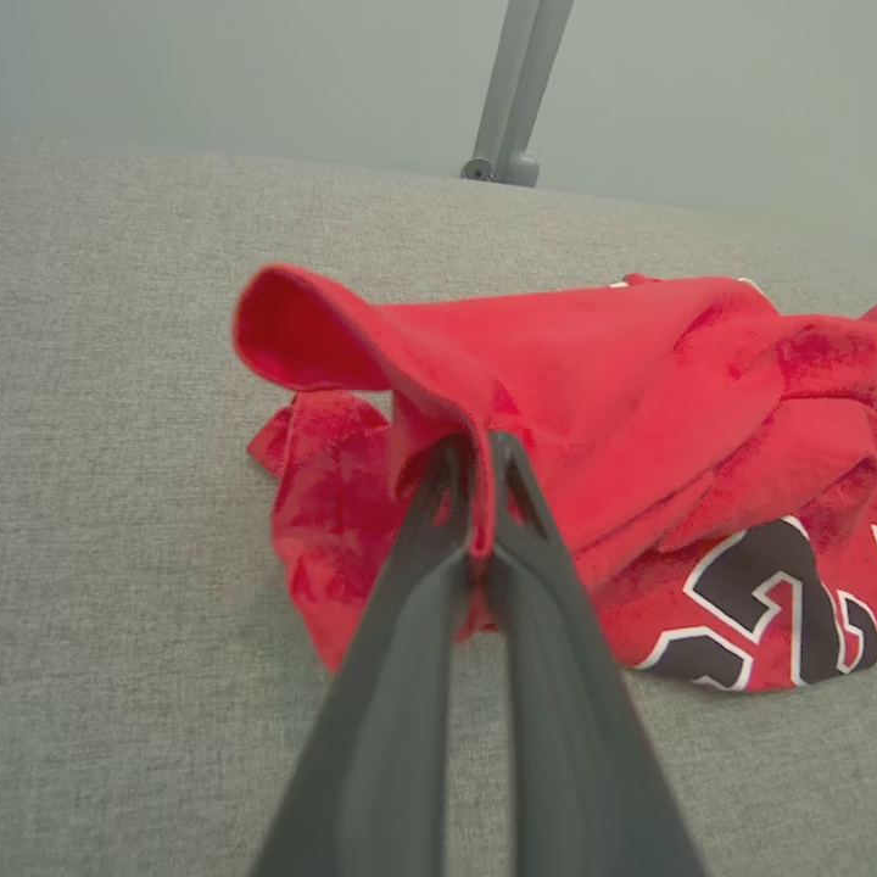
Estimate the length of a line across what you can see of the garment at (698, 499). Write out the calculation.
Actual span ~ 13.2 cm
Opposite edges: (694, 680), (703, 279)
Span in the image = sqrt((703 - 694)**2 + (680 - 279)**2) = 401 px
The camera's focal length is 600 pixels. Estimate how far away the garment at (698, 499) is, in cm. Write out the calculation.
Depth = focal length * actual span / span in the image = 600 * 13.2 / 401 = 19.8 cm
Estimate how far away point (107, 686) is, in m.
0.15
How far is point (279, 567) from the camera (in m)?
0.18
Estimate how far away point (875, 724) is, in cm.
19.6
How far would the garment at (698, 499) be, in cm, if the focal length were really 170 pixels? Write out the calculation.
Depth = focal length * actual span / span in the image = 170 * 13.2 / 401 = 5.6 cm
